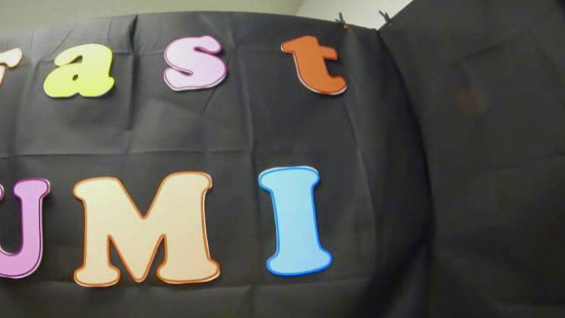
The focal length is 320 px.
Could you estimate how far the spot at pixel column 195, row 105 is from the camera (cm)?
86.9 centimeters
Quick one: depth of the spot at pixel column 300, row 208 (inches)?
31.3 inches
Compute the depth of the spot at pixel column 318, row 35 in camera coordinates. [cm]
114.2 centimeters
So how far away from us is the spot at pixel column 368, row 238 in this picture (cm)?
80.4 centimeters
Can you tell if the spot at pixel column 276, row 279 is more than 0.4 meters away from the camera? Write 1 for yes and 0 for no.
1
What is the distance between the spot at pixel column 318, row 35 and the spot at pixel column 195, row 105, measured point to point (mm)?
619 millimeters
